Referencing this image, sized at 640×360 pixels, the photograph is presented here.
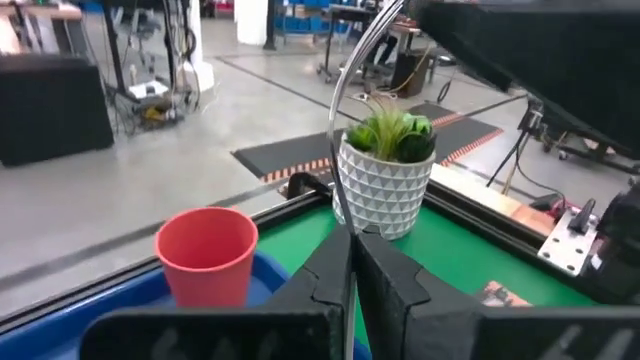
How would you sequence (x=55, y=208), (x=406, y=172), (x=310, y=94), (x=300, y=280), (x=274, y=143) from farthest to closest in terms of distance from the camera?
(x=310, y=94) > (x=274, y=143) > (x=55, y=208) > (x=406, y=172) > (x=300, y=280)

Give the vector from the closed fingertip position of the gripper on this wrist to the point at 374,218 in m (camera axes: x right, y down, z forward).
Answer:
(0.065, 0.033, 0.366)

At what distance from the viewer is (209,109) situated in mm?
3587

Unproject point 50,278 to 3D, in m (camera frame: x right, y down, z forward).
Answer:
(-1.281, 0.449, 1.506)

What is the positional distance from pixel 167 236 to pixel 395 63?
4.653m

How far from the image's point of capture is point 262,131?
3224 millimetres

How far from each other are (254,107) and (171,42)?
3.487ft

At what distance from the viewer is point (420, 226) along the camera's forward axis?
0.563 metres

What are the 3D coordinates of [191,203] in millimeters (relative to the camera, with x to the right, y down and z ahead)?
(-863, 135, 2123)

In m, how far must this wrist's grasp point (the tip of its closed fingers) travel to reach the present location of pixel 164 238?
0.227

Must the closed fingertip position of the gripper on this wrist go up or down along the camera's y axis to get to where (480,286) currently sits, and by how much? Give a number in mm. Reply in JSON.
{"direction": "down", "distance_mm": 126}

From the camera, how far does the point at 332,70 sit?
5115 millimetres

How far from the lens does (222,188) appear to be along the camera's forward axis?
2.308 meters

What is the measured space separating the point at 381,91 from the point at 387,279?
4736 mm

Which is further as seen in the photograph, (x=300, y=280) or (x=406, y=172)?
(x=406, y=172)

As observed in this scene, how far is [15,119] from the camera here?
6.856 ft

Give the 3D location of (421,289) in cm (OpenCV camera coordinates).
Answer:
(2.0, 2.1, 6.4)

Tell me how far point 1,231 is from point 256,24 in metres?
5.403

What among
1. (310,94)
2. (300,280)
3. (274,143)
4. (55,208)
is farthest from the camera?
(310,94)

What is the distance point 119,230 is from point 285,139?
165.5 centimetres

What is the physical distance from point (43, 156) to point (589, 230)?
9.919 feet

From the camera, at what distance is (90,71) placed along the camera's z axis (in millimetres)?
2215

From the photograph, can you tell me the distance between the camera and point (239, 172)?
8.279ft

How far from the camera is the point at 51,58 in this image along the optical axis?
2242 mm

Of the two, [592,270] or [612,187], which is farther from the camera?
[612,187]

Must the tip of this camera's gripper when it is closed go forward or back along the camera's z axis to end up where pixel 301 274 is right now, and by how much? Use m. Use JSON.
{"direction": "back", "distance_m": 0.039}

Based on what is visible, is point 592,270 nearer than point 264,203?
Yes
